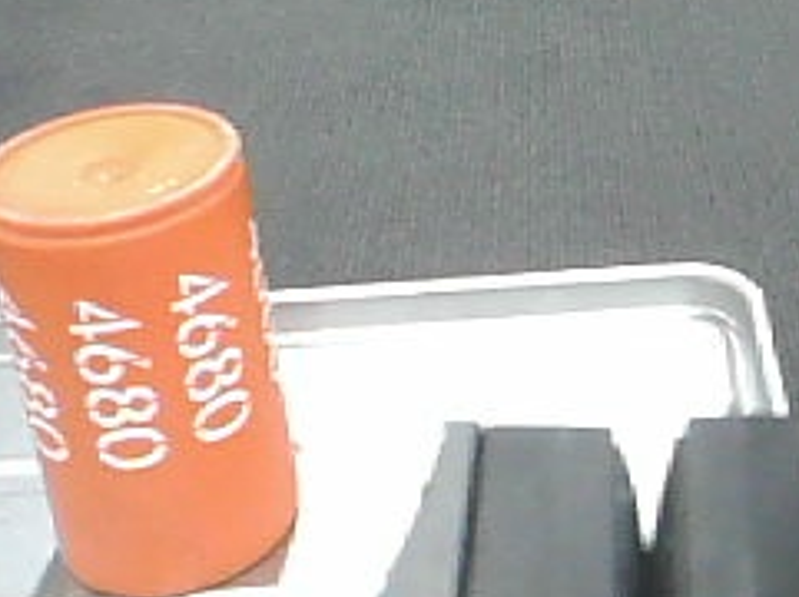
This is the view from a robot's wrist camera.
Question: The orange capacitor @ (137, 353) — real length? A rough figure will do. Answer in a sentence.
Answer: The estimated length of the orange capacitor @ (137, 353) is 9 cm.

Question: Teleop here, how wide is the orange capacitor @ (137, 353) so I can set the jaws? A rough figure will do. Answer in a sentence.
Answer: The width of the orange capacitor @ (137, 353) is 4 cm.

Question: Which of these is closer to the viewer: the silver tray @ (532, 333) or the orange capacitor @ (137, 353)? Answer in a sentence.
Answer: Measured from the camera, the closer of the silver tray @ (532, 333) and the orange capacitor @ (137, 353) is the orange capacitor.

